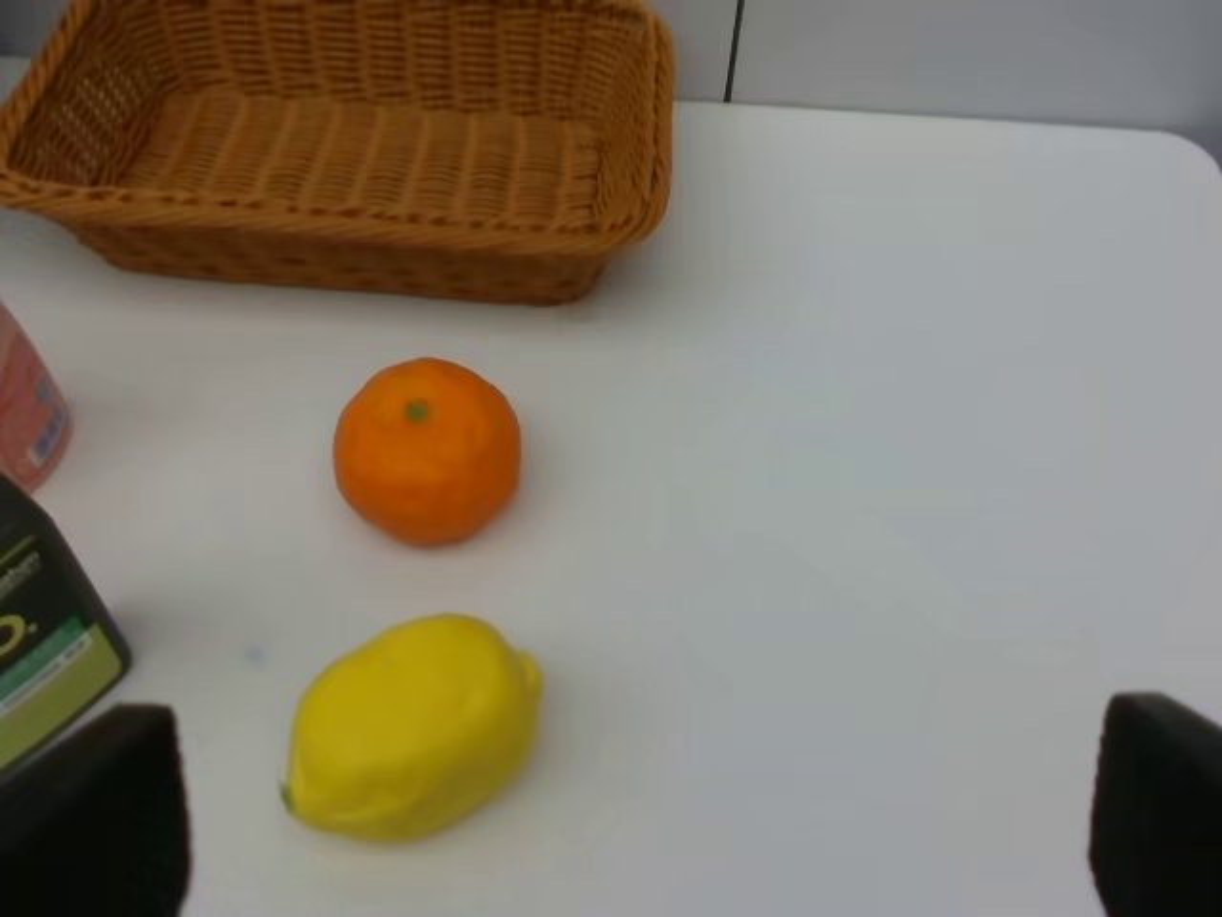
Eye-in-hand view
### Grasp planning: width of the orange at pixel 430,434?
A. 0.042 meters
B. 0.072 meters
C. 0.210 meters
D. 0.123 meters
B

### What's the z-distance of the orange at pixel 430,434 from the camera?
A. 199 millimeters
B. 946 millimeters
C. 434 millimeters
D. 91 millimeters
C

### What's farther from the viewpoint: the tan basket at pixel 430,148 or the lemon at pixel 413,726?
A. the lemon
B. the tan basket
B

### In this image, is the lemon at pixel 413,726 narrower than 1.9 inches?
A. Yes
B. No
B

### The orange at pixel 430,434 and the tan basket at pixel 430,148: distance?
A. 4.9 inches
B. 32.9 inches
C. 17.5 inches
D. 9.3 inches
D

